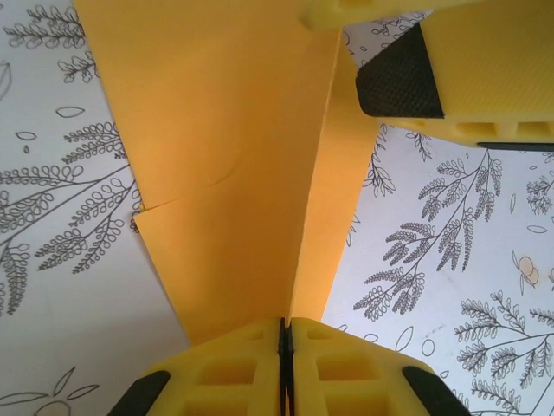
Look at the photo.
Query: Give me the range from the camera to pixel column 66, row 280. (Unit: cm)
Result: approximately 8.9 cm
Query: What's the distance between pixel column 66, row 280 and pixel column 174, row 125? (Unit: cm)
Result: approximately 5.4 cm
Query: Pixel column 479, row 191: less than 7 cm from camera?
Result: no
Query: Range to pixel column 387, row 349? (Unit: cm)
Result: approximately 7.0 cm
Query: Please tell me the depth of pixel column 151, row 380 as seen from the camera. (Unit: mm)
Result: approximately 60 mm
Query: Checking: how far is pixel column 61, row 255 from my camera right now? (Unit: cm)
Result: approximately 9.0 cm
